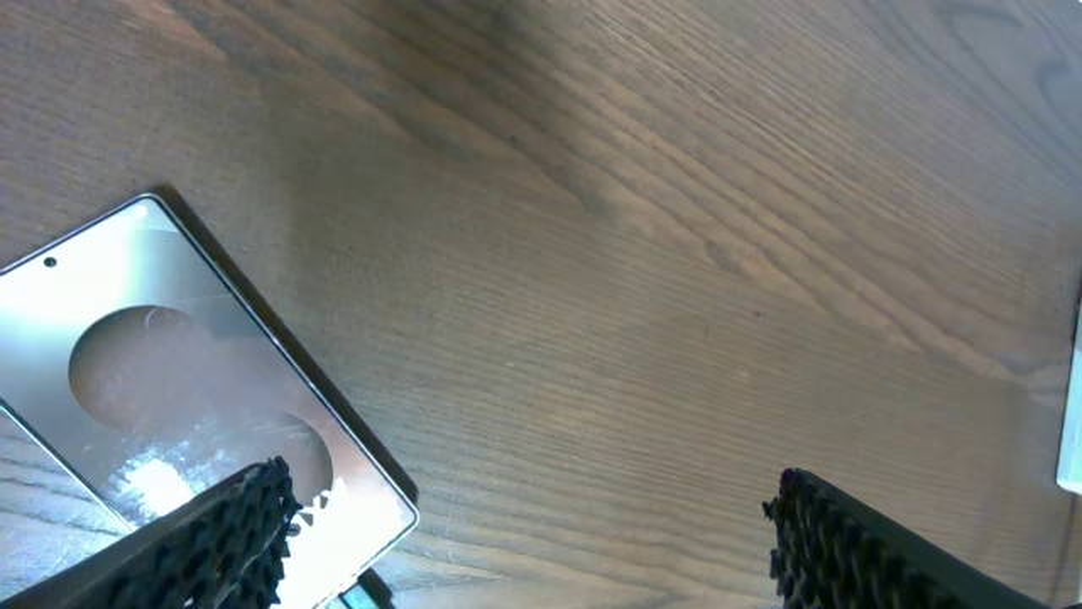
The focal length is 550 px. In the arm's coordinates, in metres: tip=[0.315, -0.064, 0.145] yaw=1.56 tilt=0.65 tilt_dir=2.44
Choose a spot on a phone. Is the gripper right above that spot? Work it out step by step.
Phone: at (166, 388)
Going straight down, the gripper lands at: (385, 392)
Error right in the image: about -0.079 m
Error up in the image: about 0.005 m
Image right, in the arm's axes = (cos(yaw), sin(yaw)) = (cos(1.56), sin(1.56)) = (0.011, 1.000)
Image up, in the arm's axes = (-sin(yaw), cos(yaw)) = (-1.000, 0.011)
Move = error right * image right + error up * image up = -0.079 * (0.011, 1.000) + 0.005 * (-1.000, 0.011) = (-0.006, -0.079) m
Goal = tip + move = (0.315, -0.064) + (-0.006, -0.079) = (0.309, -0.143) m
Distance to move = sqrt((-0.006)^2 + (-0.079)^2) = 0.079 m
Lined up (within 0.02 m)? 0.079 >= 0.02, so no
